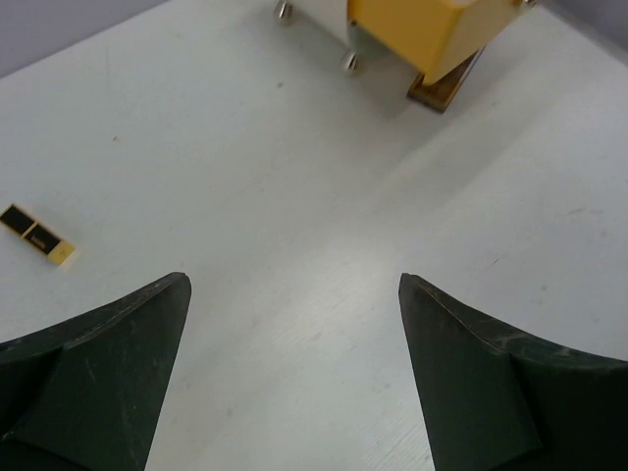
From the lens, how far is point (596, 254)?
40.2 cm

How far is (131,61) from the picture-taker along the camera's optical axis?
49.3cm

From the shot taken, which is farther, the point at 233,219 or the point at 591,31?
the point at 591,31

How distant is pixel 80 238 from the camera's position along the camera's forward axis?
0.40 meters

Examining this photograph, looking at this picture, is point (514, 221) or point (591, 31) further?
point (591, 31)

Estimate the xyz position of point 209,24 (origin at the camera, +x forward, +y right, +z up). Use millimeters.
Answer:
(519, -132, 292)

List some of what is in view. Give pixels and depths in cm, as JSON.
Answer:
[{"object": "brown palette", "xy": [446, 87], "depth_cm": 47.4}, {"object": "black-and-gold lipstick tube", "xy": [38, 236], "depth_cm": 37.8}]

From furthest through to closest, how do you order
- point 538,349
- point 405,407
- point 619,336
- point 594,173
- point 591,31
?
point 591,31
point 594,173
point 619,336
point 405,407
point 538,349

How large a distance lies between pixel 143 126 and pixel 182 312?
38.1 cm

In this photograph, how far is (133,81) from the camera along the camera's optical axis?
1.575ft

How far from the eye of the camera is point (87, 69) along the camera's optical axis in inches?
19.19

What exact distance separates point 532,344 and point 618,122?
0.54 metres

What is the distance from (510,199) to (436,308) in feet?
1.23

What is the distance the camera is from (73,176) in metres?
0.43

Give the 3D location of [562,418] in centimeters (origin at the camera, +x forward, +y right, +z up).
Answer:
(5.6, 3.8, -2.6)

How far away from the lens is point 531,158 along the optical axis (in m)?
0.45

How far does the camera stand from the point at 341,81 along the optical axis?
484 mm

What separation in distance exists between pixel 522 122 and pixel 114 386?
0.52 m
